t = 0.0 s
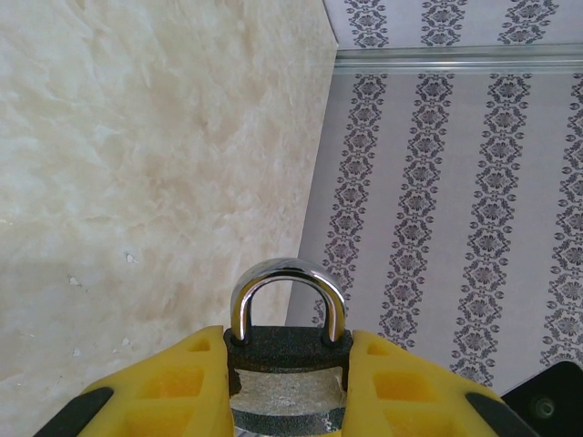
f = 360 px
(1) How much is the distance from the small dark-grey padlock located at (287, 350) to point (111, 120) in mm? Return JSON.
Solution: {"estimate_mm": 239}
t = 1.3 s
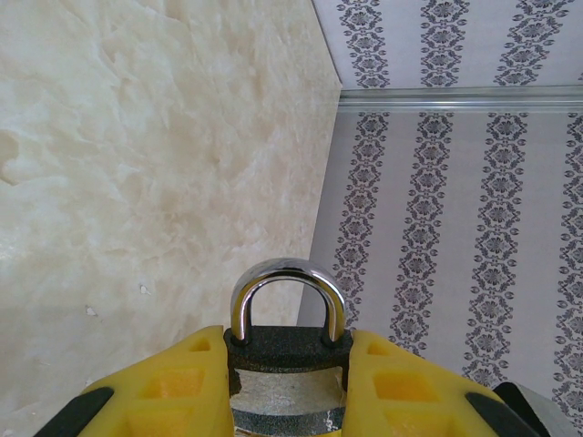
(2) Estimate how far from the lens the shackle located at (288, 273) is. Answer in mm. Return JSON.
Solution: {"estimate_mm": 82}
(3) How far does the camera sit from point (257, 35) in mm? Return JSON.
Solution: {"estimate_mm": 433}
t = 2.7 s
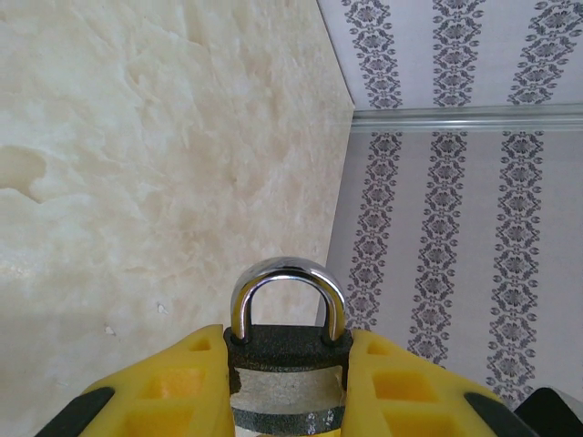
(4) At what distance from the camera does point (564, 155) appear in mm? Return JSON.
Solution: {"estimate_mm": 671}
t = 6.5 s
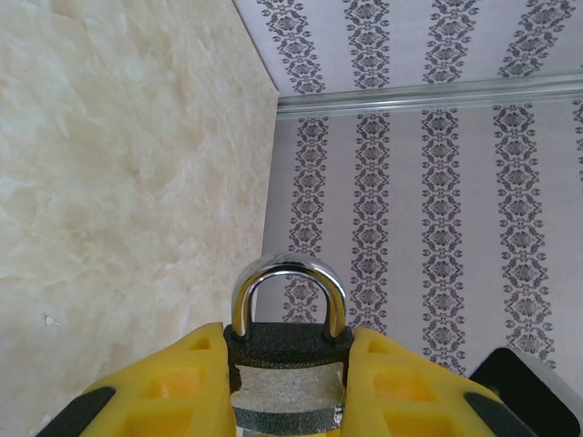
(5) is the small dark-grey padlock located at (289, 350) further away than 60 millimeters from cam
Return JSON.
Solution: {"estimate": true}
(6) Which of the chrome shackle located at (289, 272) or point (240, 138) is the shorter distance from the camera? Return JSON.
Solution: {"estimate": "chrome shackle located at (289, 272)"}
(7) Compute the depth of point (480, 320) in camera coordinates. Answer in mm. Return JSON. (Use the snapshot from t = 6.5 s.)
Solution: {"estimate_mm": 627}
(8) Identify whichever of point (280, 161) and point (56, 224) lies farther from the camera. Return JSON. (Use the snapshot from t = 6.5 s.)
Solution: {"estimate": "point (280, 161)"}
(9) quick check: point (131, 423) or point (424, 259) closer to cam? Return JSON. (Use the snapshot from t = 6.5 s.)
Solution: {"estimate": "point (131, 423)"}
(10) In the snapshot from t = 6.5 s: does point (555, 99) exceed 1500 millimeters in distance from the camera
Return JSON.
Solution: {"estimate": false}
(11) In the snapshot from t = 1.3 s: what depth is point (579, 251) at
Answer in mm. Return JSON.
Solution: {"estimate_mm": 619}
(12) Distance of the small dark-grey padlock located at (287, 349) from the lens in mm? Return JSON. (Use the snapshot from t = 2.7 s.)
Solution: {"estimate_mm": 86}
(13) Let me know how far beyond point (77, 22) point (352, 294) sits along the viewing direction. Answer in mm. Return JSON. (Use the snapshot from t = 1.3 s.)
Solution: {"estimate_mm": 512}
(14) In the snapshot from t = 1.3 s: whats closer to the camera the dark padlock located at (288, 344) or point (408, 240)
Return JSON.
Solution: {"estimate": "dark padlock located at (288, 344)"}
